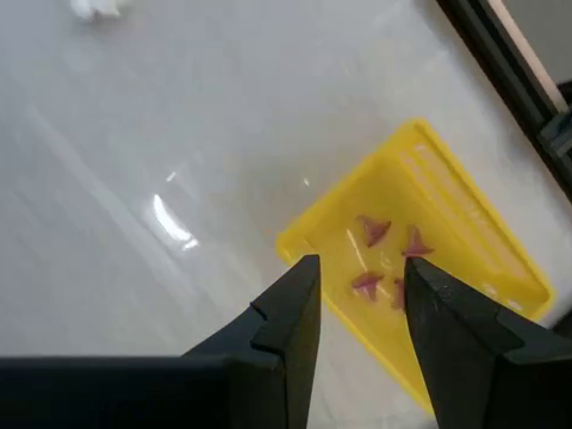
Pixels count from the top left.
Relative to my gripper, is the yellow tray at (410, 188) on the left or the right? right
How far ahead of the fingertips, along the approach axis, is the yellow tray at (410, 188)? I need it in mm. approx. 170 millimetres
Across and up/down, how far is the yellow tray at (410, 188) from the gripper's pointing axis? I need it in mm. right: 44 millimetres; down: 25 millimetres
